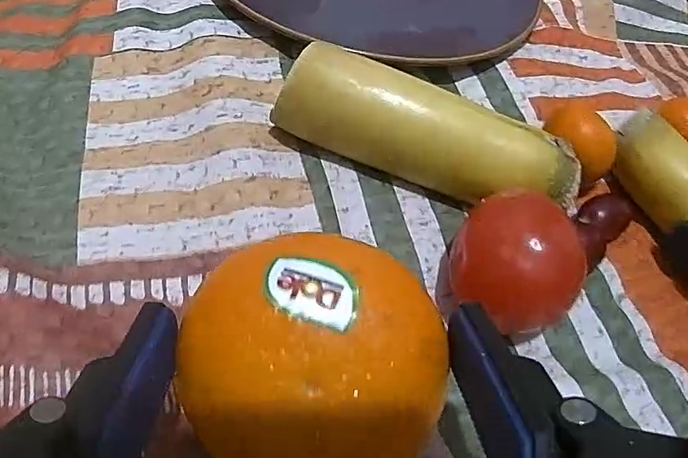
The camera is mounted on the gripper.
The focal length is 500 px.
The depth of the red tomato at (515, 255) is 0.131m.
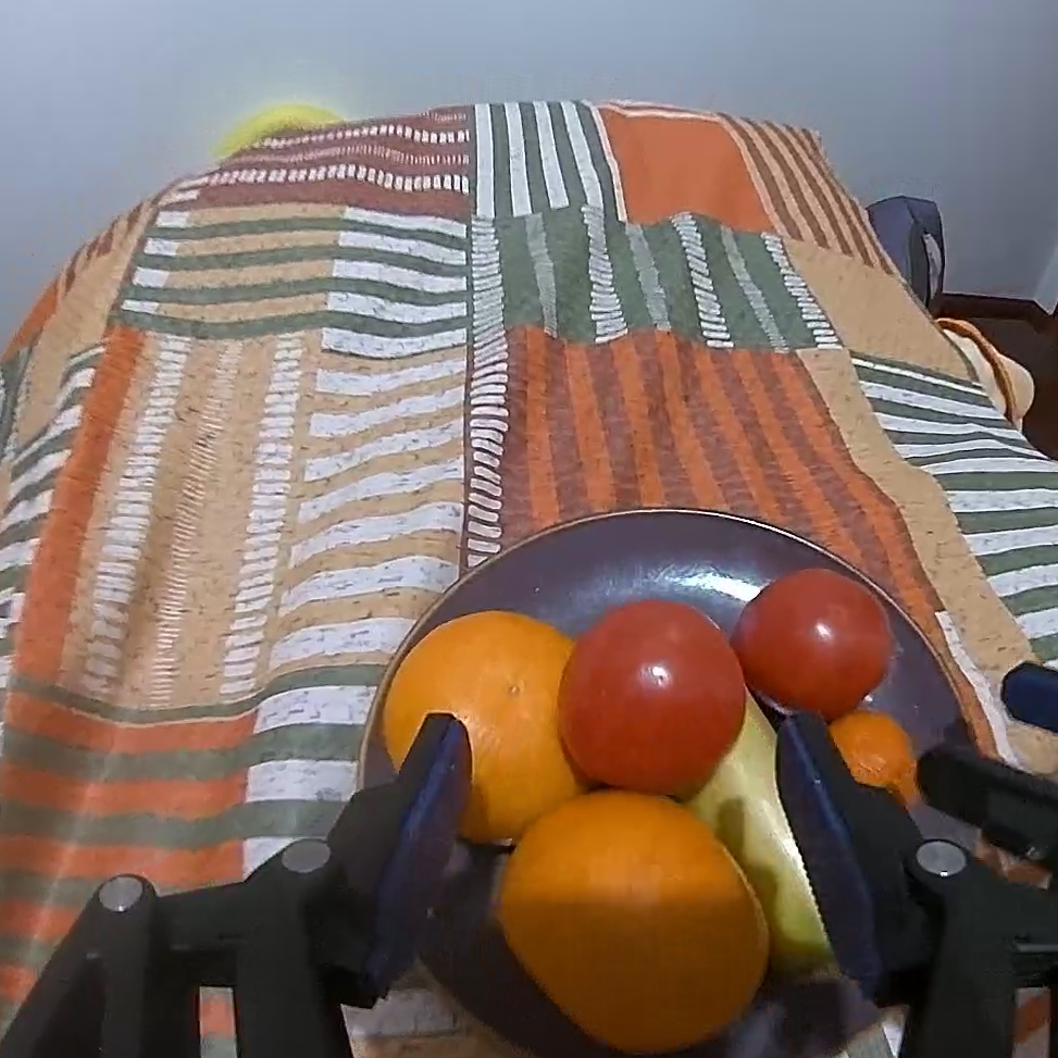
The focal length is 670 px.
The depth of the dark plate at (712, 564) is 0.240m.
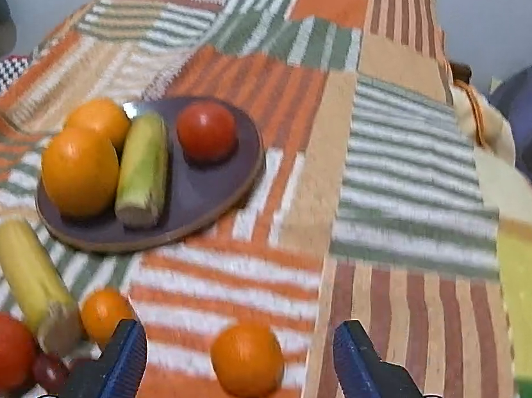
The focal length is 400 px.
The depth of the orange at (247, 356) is 0.177m.
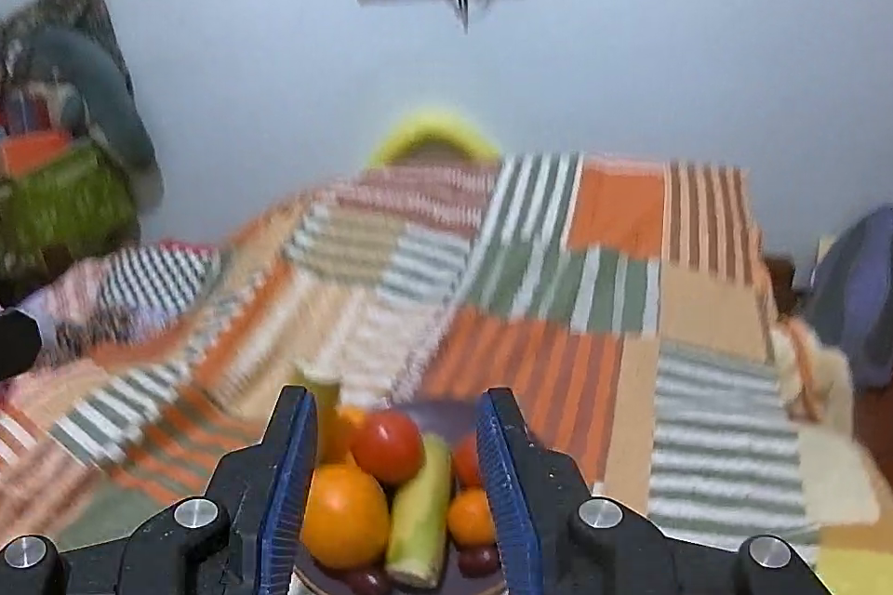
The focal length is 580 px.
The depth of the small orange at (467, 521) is 0.331m.
